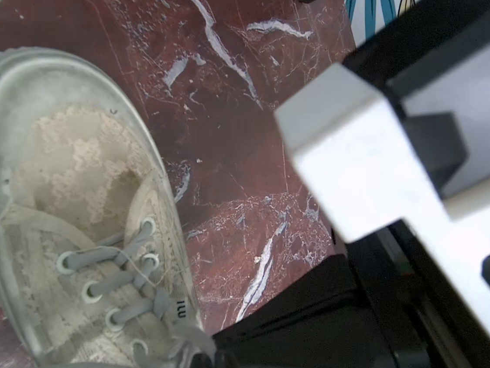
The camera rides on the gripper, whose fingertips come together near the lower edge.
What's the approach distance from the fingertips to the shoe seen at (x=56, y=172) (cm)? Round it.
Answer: roughly 6 centimeters
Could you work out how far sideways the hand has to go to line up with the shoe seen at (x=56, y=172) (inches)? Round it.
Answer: left 3 inches
